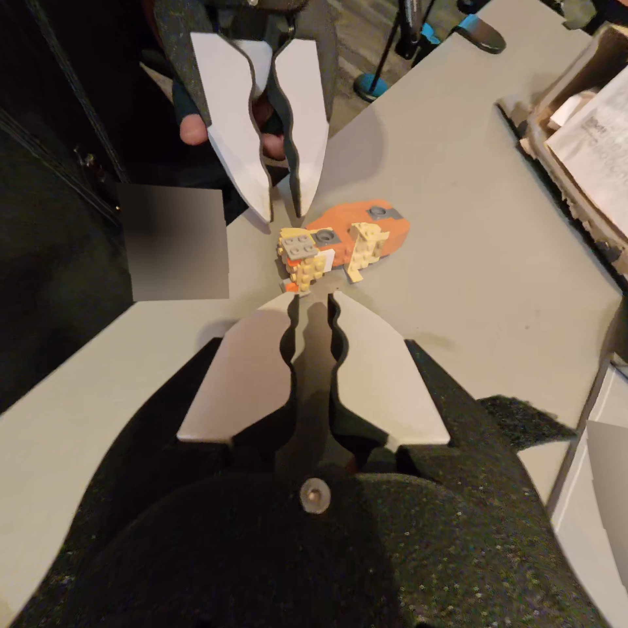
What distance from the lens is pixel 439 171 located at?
0.821ft

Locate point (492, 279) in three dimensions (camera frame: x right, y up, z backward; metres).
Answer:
(0.148, 0.029, -0.218)

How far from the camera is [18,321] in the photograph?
12.4 cm

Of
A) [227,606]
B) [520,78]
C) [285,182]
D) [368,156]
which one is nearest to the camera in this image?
[227,606]

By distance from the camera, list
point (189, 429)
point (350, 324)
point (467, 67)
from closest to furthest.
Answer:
point (189, 429) → point (350, 324) → point (467, 67)

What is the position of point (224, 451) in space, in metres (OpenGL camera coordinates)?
(-0.021, -0.032, -0.062)

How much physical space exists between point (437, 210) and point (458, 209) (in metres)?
0.023

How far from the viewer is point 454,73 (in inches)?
12.49

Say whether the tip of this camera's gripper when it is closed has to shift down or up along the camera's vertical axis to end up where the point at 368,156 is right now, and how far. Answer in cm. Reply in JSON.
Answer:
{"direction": "up", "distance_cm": 13.1}

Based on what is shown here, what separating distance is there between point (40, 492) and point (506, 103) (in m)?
0.500

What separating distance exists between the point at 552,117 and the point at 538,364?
11.42 inches

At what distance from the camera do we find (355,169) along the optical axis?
22.7cm

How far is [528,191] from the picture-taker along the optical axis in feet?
0.886

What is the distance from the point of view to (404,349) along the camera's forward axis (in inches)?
3.56

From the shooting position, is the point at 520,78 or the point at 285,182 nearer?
the point at 285,182

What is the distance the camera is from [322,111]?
15.5 cm

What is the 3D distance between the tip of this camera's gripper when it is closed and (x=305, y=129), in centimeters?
9.9

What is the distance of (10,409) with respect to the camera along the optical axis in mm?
122

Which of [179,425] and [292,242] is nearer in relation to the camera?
[179,425]

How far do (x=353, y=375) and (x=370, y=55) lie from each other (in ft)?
8.295

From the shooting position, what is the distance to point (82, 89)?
0.139 m

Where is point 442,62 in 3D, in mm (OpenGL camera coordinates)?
(156, 305, -320)

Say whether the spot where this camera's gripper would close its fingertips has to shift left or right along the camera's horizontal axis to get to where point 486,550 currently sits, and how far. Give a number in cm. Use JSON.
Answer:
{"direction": "right", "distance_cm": 2.8}

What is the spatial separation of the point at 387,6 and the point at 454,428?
3278mm

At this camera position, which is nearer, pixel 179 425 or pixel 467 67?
pixel 179 425

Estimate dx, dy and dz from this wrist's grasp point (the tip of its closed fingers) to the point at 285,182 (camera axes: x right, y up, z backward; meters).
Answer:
(-0.022, 0.093, -0.060)

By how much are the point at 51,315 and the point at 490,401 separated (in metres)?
0.208
